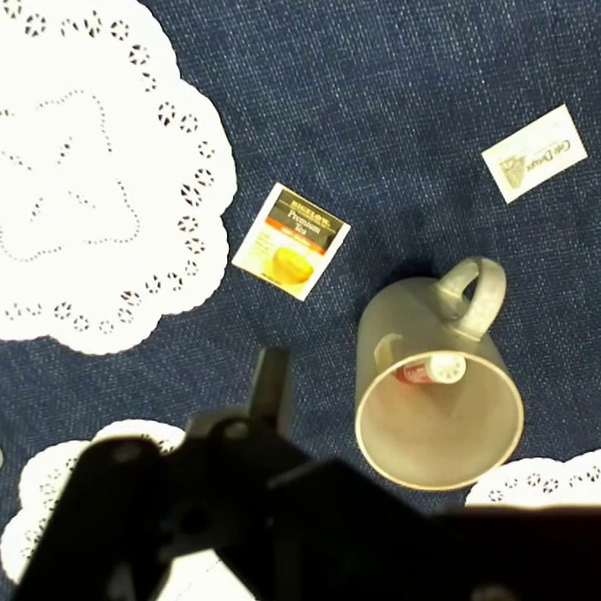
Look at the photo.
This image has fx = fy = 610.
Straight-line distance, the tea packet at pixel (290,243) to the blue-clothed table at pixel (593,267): 209 mm.
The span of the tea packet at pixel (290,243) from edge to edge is 57 mm.
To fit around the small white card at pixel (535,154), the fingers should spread 37 mm.
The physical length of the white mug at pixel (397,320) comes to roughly 135 mm.
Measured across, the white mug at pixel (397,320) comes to 80 mm.
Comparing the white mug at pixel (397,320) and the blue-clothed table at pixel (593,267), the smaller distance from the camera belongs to the white mug.
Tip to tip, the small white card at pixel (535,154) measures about 58 mm.
